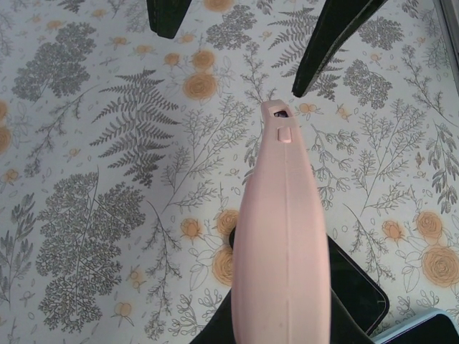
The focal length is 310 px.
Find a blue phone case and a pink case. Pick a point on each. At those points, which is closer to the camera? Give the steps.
Blue phone case: pixel (422, 318), depth ≈ 26.0 cm
Pink case: pixel (281, 284), depth ≈ 6.6 cm
Compare the depths: 6.6 < 26.0
Closer: pink case
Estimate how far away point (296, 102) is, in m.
0.370
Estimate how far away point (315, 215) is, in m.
0.075
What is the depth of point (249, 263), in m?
0.069
